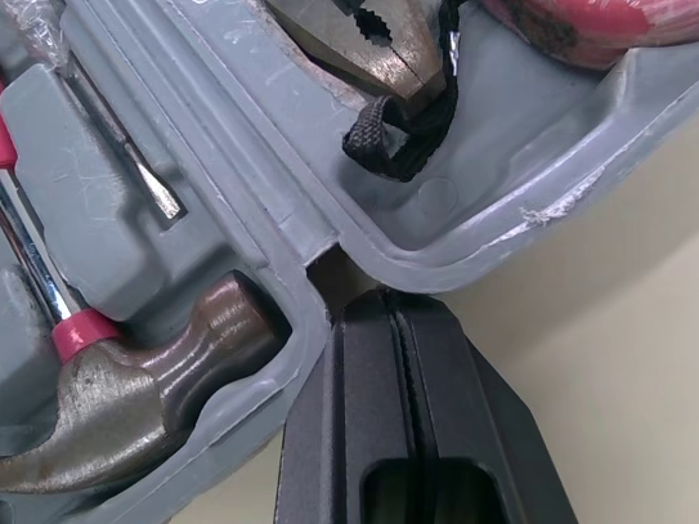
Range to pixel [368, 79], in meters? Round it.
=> Depth: 0.10 meters.
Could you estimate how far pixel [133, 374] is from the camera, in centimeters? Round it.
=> Around 10 centimeters.
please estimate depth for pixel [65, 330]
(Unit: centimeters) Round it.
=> Roughly 10 centimeters from the viewpoint.
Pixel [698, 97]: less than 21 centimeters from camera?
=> Yes.
